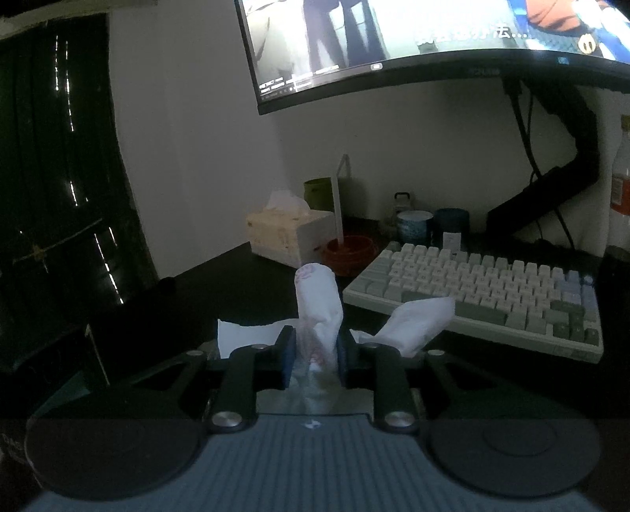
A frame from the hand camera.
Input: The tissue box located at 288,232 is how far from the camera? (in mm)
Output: 460 mm
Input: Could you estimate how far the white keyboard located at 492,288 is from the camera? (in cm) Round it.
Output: 29 cm
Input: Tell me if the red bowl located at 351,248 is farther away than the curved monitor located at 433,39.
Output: yes
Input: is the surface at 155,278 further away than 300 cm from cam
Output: no
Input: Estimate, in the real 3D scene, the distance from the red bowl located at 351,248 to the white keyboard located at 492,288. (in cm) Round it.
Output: 23 cm
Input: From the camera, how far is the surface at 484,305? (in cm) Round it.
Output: 28 cm
